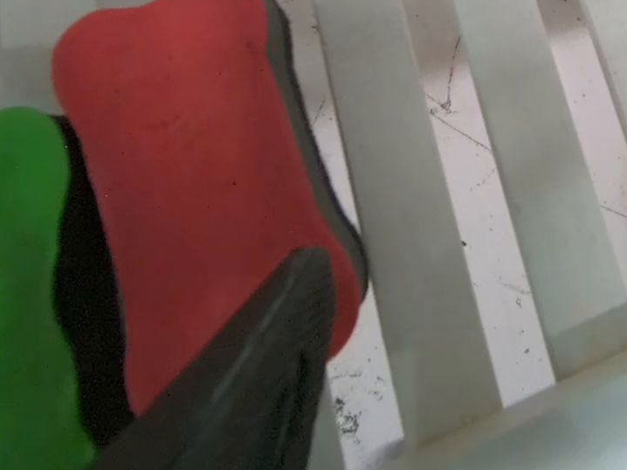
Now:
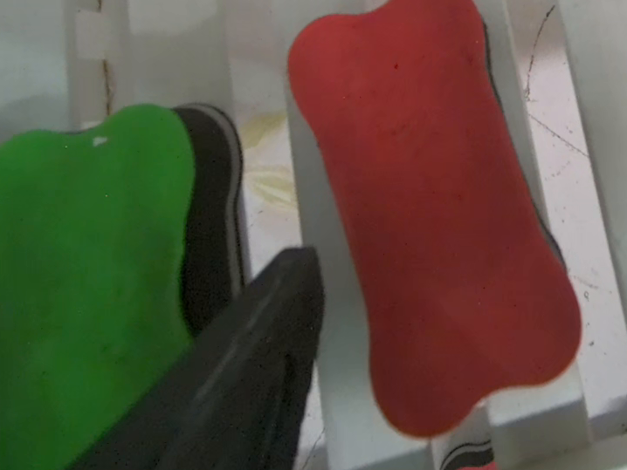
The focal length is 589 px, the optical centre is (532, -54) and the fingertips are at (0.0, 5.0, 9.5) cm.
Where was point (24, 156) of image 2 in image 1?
out of view
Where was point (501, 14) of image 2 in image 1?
[394, 18]
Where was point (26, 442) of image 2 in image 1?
out of view
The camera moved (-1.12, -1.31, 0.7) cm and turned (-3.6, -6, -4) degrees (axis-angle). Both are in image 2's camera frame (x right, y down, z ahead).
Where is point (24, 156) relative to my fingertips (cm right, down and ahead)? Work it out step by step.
Same point in image 1: out of view, so can't triangulate
Depth by eye ≈ 10.4 cm
Right of the camera ≈ -9.0 cm
Down from the camera ≈ 3.5 cm
From the fingertips = (right, down, depth) - fingertips = (-9.0, 3.5, 10.4) - (0.0, 5.0, 9.5) = (-9.0, -1.5, 0.9) cm
If I closed now, would that point be between the fingertips? no
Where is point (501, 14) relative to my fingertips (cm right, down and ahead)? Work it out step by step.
Same point in image 1: (394, 18)
Lens distortion: small
Corrected for the turn = (394, 18) rotated by (3.6, 6, 4) degrees = (455, -28)
Disparity in x = 455 - 501 = -46 px
Pixels from centre = 455 - 532 = -77 px
Depth = (focal length × move right - pixels from centre × move ahead) / disparity = (589 × (-1.12) - (-77) × 0.7) / (-46) = (-659.68 - (-53.9)) / (-46) = -605.78 / (-46) = 13.2 cm
Right of the camera = (x - centre x) × depth / focal length = (501 - 532) × 13.2 / 589 = -0.7 cm
Down from the camera = (y - centre y) × depth / focal length = (14 - (-54)) × 13.2 / 589 = 1.5 cm
From the fingertips = (right, down, depth) - fingertips = (-0.7, 1.5, 13.2) - (0.0, 5.0, 9.5) = (-0.7, -3.5, 3.7) cm
If I closed now, would that point be between the fingertips? no
